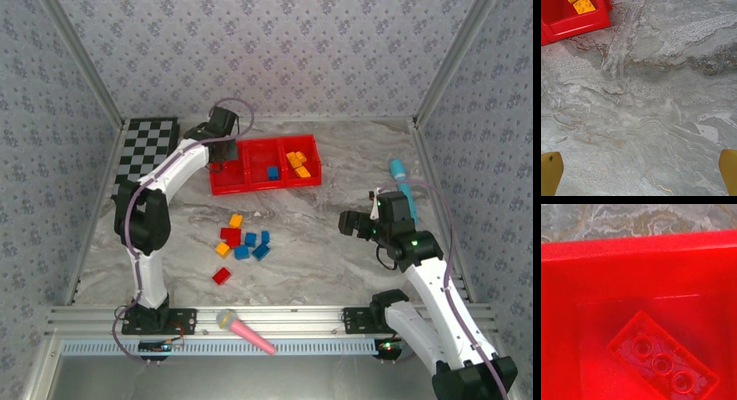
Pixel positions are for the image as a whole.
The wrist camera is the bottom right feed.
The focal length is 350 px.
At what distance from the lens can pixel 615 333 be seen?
22.8 cm

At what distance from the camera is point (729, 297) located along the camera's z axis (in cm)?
21.4

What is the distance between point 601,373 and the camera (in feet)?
0.73

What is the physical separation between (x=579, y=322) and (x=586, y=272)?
0.06 metres

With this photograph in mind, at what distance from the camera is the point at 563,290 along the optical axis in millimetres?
195

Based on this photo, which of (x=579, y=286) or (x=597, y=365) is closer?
(x=579, y=286)

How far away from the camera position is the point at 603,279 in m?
0.19

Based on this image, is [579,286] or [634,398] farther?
[634,398]

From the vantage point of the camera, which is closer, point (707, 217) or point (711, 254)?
point (711, 254)

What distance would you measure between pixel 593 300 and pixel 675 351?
0.211ft

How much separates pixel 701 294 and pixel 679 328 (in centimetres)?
2.7

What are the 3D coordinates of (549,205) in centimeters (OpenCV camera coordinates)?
(-6.4, -6.9, 25.7)

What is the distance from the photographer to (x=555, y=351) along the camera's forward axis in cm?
17.6

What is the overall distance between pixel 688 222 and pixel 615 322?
3.51 inches

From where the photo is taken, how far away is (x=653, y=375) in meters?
0.20

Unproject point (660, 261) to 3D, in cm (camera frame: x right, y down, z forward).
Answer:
(1.1, -1.9, 17.2)

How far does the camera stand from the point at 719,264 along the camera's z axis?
180mm
